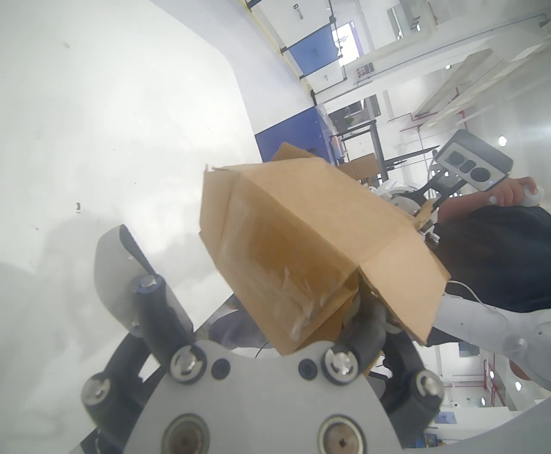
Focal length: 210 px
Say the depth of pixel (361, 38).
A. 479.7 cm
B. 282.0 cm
A. 479.7 cm
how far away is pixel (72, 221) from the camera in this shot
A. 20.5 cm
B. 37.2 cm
A. 20.5 cm
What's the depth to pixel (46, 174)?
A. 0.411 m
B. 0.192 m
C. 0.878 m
B. 0.192 m
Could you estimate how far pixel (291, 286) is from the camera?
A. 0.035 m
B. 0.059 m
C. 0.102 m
C. 0.102 m
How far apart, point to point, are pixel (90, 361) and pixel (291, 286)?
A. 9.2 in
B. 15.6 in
A. 9.2 in
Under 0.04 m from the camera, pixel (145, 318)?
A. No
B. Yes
A. No
